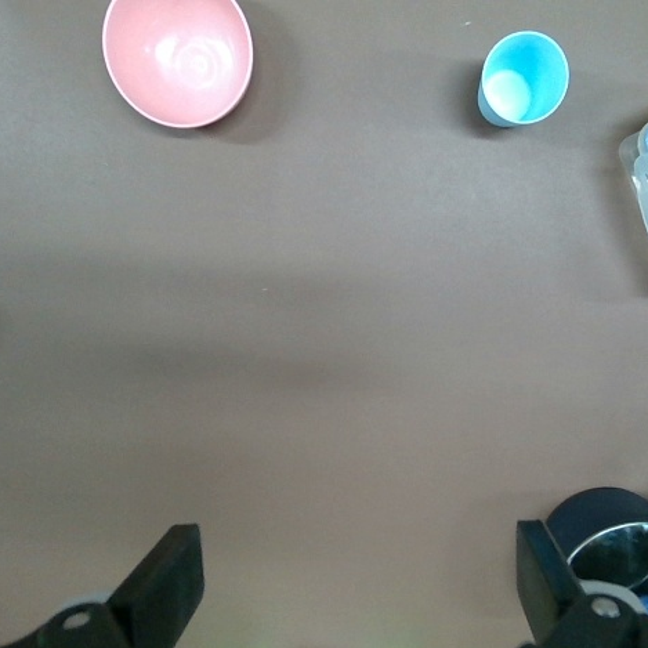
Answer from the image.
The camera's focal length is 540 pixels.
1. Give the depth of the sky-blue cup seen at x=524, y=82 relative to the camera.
0.530 meters
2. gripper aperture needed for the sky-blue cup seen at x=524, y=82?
0.082 meters
